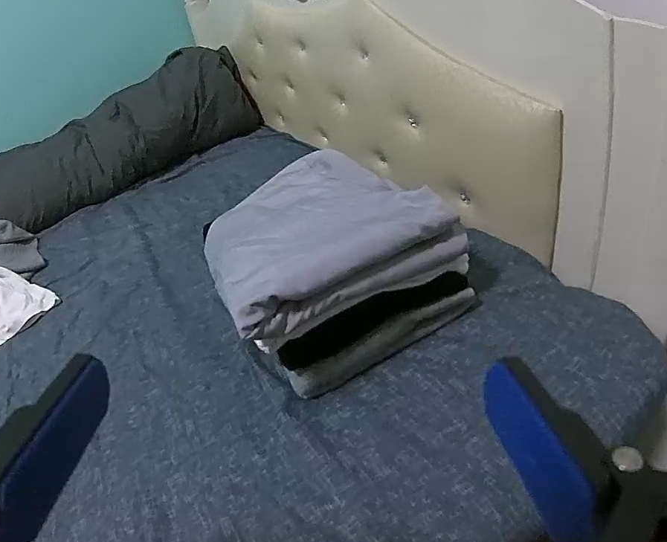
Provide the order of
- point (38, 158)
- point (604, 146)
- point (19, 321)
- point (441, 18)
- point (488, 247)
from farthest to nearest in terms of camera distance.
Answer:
point (38, 158), point (19, 321), point (488, 247), point (441, 18), point (604, 146)

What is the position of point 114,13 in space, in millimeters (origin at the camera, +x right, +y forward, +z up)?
(-663, 1123, 782)

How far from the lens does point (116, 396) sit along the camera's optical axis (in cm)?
56.0

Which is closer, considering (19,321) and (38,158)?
(19,321)

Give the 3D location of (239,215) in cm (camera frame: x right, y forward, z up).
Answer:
(-12.7, 61.1, 7.4)

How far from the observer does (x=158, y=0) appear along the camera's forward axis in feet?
3.848

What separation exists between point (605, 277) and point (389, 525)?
383 mm

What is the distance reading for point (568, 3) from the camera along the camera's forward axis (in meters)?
0.353

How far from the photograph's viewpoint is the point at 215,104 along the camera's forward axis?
1039 millimetres

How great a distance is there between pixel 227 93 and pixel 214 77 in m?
0.052

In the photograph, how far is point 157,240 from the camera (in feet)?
2.823

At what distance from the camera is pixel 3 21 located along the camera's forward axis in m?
0.940

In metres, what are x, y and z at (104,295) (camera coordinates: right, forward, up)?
(-0.409, 0.750, -0.051)

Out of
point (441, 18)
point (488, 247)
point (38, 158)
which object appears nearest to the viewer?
point (441, 18)

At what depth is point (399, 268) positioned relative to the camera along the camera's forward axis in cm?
44.5

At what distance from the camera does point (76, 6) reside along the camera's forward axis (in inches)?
41.21

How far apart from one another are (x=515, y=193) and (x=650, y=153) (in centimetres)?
20.2

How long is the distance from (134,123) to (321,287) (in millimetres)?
844

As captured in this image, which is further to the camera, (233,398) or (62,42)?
(62,42)

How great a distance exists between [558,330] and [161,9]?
4.559ft

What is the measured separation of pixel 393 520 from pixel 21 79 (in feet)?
4.742

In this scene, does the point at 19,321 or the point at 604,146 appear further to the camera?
the point at 19,321

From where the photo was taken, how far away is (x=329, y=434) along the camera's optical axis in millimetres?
454
